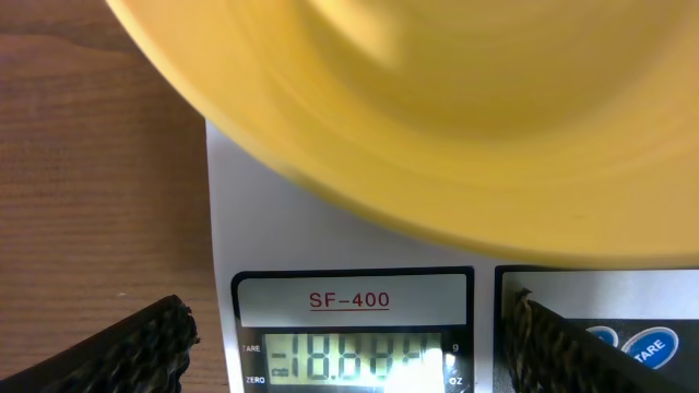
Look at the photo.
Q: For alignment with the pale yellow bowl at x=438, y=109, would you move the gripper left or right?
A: right
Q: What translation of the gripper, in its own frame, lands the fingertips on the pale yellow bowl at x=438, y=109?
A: 0.8 in right, 2.2 in up, 0.3 in forward
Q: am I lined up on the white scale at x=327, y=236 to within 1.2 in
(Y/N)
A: Y
